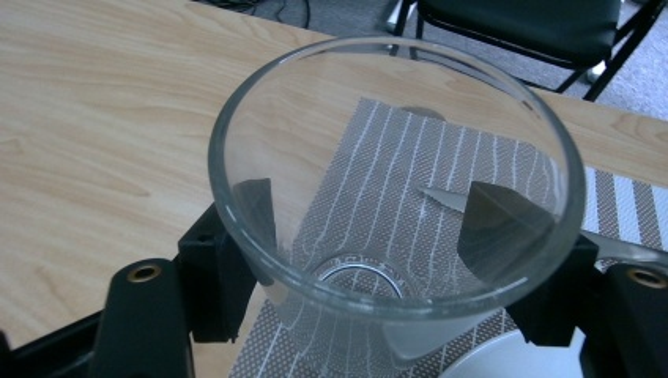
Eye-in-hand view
* **measured depth of the spot at (615, 281) (m):** 0.065
* **farther from viewpoint the white plate at (506, 356) vs the spot at (183, 100):** spot at (183, 100)
* **range offset the spot at (492, 333) behind the spot at (196, 246) (m):** 0.094
* **distance from camera to the spot at (169, 21) (m):** 0.295
* **the spot at (640, 224) z distance from camera (m):** 0.202
